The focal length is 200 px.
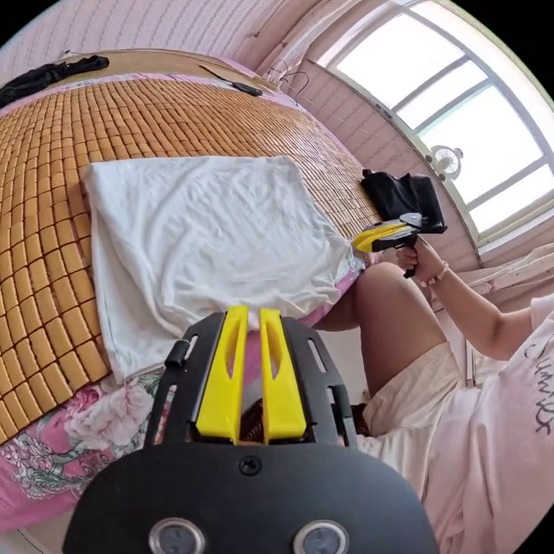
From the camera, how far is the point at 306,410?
0.061 meters

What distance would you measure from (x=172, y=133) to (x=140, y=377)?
1.604 feet

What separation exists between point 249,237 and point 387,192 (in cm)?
77.9

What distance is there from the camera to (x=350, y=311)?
1.739 feet

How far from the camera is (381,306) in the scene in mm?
443

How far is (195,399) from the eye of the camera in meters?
0.060

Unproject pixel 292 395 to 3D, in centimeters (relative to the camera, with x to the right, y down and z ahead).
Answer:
(0.6, 4.3, 6.6)

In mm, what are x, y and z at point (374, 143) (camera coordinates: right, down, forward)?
(846, -1161, 1449)

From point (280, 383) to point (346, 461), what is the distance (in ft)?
0.124

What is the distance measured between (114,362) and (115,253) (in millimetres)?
128

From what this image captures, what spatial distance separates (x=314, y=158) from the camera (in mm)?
712

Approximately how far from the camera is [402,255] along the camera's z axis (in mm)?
355

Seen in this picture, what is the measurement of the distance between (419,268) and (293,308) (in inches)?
10.37

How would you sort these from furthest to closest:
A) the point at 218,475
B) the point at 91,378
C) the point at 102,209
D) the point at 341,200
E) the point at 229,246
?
the point at 341,200, the point at 229,246, the point at 102,209, the point at 91,378, the point at 218,475

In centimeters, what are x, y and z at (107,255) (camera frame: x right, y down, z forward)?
(-19.8, -3.2, 18.9)

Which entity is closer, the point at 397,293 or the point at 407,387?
the point at 407,387

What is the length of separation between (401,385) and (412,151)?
1.809m

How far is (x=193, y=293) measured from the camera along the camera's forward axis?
0.759ft

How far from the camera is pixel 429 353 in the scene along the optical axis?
33.4 centimetres

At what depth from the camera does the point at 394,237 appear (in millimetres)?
304

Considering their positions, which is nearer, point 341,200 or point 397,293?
point 397,293

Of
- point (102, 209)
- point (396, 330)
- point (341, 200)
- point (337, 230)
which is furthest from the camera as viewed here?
point (341, 200)

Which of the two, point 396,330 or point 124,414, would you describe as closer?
point 124,414
